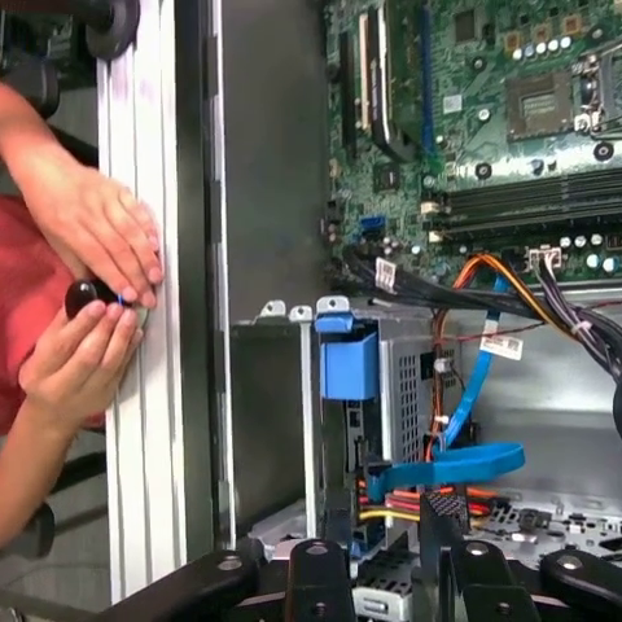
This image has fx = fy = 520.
Where would you grab the motherboard at 515,130, its left or right side, to pull it out toward the nearest side edge of the image? Right
Say someone nudges the motherboard at 515,130 straight toward the middle of the picture. Would it slide right or left? Left
